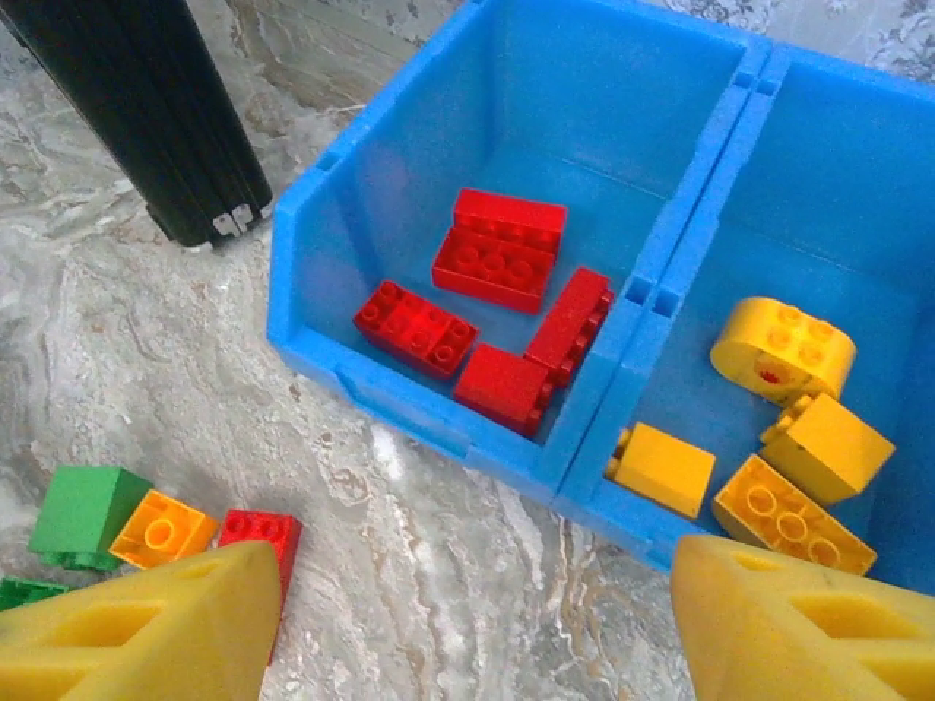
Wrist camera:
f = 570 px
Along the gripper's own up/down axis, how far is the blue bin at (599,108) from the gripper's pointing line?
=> 5.8 cm up in the wrist view.
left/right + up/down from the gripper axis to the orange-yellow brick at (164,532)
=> Go 14.4 cm left and 11.9 cm down.
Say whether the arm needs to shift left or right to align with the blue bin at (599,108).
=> Right, judging by the image.
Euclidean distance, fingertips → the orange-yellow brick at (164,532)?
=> approx 23.2 cm
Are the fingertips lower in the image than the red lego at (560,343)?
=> Yep.
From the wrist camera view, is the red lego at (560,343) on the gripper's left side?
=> nope
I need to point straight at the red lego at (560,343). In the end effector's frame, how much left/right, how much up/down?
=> Go 4.5 cm right and 4.8 cm down.
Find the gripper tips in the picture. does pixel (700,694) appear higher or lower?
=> In the picture, pixel (700,694) appears lower than the gripper tips.
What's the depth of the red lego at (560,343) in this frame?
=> Roughly 28.9 cm.
